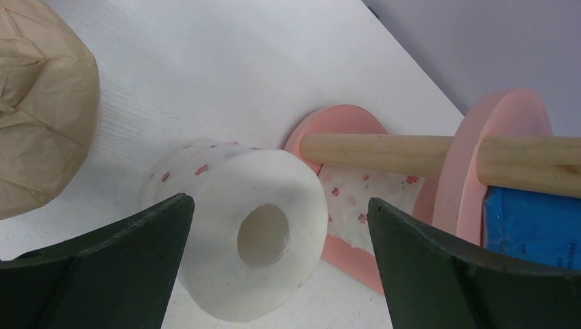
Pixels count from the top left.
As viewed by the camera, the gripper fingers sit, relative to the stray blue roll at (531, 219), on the left.
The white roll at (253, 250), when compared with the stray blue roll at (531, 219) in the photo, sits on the left.
